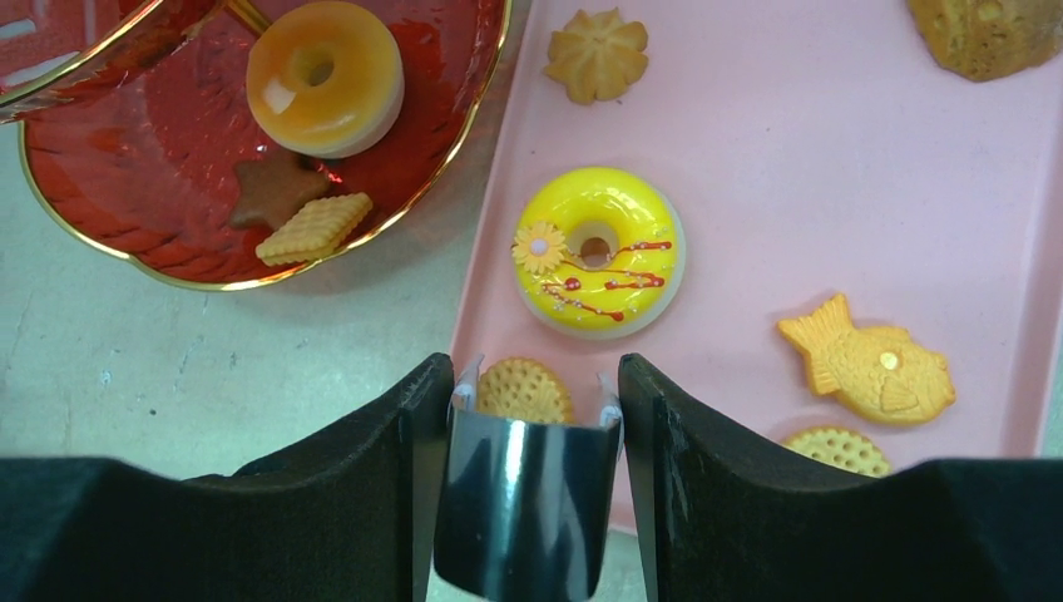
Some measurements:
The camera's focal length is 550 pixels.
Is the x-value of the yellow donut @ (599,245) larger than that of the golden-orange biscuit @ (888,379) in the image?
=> No.
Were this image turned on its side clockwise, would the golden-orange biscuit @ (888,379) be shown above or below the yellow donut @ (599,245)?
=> Below.
